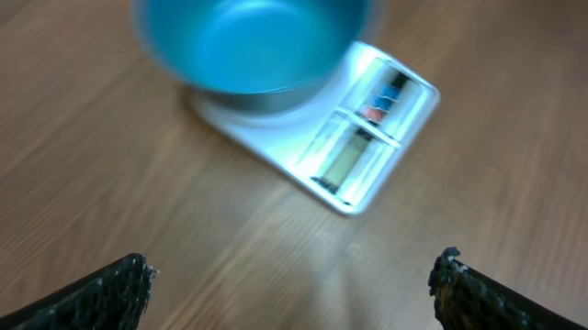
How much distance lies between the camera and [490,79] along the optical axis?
0.304m

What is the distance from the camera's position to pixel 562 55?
0.314 m

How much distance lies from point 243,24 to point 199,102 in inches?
3.34

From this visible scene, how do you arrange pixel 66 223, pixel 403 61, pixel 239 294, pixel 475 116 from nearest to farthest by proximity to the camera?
1. pixel 239 294
2. pixel 66 223
3. pixel 475 116
4. pixel 403 61

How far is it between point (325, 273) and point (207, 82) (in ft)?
0.623

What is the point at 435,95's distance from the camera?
0.976 ft

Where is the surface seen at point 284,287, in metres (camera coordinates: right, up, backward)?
(-0.009, -0.098, -0.241)

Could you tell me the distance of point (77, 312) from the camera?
0.066 m

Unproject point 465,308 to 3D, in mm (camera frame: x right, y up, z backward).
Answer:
(46, -39, -80)

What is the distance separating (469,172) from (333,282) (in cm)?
15.8

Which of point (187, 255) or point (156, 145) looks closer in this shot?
point (187, 255)

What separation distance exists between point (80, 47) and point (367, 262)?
0.373 meters

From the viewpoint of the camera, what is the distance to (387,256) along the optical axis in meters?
0.248

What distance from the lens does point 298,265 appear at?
0.808 ft

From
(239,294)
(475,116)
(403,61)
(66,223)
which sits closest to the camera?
(239,294)

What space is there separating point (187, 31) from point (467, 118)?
27.3 centimetres

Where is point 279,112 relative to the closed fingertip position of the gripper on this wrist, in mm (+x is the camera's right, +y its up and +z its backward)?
(-11, 76, -140)

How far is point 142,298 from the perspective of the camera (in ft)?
0.303

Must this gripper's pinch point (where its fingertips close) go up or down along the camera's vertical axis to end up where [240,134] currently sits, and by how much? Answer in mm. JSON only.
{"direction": "up", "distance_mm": 61}

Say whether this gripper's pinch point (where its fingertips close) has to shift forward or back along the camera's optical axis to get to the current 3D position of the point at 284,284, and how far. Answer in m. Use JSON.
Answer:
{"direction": "forward", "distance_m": 0.146}

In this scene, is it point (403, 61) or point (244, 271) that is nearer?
point (244, 271)

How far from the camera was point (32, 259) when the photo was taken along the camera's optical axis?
0.821ft

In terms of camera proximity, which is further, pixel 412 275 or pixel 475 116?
pixel 475 116

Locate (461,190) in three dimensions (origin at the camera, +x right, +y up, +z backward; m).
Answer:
(0.149, -0.022, -0.266)

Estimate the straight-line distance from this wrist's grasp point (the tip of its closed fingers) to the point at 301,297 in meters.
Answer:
0.160

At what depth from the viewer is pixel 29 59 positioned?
1.051 ft

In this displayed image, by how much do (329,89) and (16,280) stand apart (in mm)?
311
